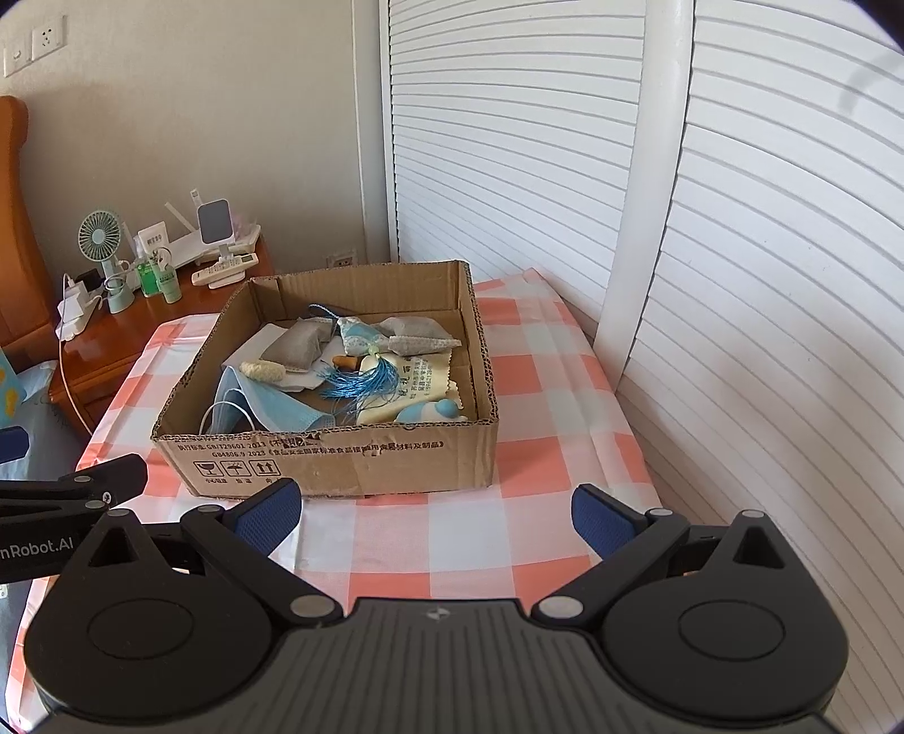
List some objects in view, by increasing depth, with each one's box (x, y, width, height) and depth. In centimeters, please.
1. brown cardboard box: [151, 261, 347, 238]; 27.9 cm
2. light blue toy: [395, 399, 72, 24]; 29.8 cm
3. blue face mask: [204, 366, 130, 69]; 31.9 cm
4. blue tassel: [321, 355, 79, 52]; 36.9 cm
5. gray pouch: [375, 316, 87, 40]; 39.0 cm
6. gray pouch: [260, 319, 72, 53]; 39.5 cm
7. wooden nightstand: [49, 235, 225, 199]; 54.9 cm
8. green desk fan: [78, 210, 56, 103]; 57.9 cm
9. white remote control: [192, 254, 67, 32]; 69.5 cm

